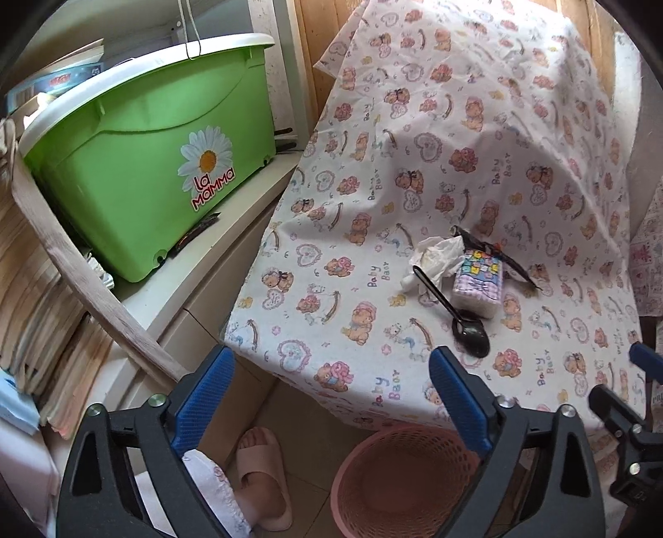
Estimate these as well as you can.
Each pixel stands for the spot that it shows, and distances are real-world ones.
distance from the spot at (x=250, y=97) to the spot at (x=292, y=417) is roughly 69 centimetres
Compared with the spot at (x=470, y=416), the spot at (x=238, y=410) is farther from the lens by 41 centimetres.
From the camera's viewpoint, the farther of the spot at (x=419, y=416) and the spot at (x=440, y=306) is the spot at (x=440, y=306).
